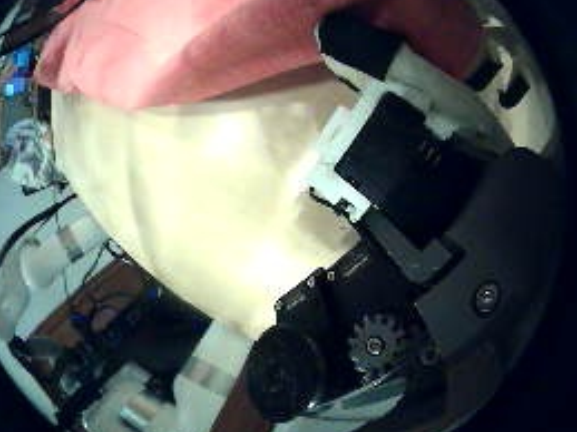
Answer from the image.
> distance camera the surface at 130,70
In m, please.
0.074
> From the camera's point of view, is the surface at 132,165 more than 0.1m away?
Yes
> As seen in the photo, which lies farther from the camera: the surface at 263,312 or the surface at 232,114?
surface at 263,312
> the surface at 125,154 or the surface at 286,105 nearer to camera
surface at 286,105
> Camera-to-surface at 123,192 range? In m, please.
0.161
> dist the surface at 125,154 to the surface at 286,105? In m, please.
0.191
> Find the distance between the surface at 263,312 and the surface at 232,114. In m, please.
0.223
